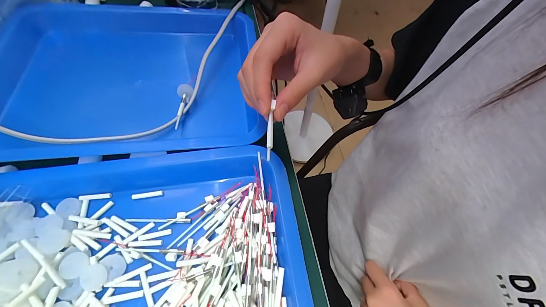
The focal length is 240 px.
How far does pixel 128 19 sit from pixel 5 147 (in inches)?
9.22

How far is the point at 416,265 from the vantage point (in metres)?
0.279

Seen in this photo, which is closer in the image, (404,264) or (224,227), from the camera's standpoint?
(224,227)

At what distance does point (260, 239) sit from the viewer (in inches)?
8.31

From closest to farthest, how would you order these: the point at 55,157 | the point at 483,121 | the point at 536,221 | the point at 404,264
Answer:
the point at 536,221 → the point at 483,121 → the point at 55,157 → the point at 404,264

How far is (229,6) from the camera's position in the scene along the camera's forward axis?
17.99 inches

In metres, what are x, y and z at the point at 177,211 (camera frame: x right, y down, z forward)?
(-0.098, 0.059, 0.242)

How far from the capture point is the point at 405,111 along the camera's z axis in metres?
0.310

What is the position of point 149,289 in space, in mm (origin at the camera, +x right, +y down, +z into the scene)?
(-108, 119, 207)

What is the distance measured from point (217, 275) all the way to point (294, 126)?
1059 millimetres

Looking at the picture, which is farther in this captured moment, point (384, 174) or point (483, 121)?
point (384, 174)

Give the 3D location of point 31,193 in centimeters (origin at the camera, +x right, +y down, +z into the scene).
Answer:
(-24.3, 4.1, 23.7)

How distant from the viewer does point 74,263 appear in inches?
8.06

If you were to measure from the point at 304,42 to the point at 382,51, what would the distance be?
0.758ft

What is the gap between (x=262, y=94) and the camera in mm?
183

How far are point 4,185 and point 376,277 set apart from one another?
16.57 inches

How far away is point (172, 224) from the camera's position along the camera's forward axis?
23.4 cm

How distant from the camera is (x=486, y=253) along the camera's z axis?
190 millimetres

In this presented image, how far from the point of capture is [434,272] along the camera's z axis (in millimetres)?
250

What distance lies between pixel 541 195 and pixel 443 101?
0.108m

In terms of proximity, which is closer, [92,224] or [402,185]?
[92,224]

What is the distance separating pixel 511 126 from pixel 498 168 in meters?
0.032

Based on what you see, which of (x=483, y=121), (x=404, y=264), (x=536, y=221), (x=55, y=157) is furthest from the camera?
(x=404, y=264)
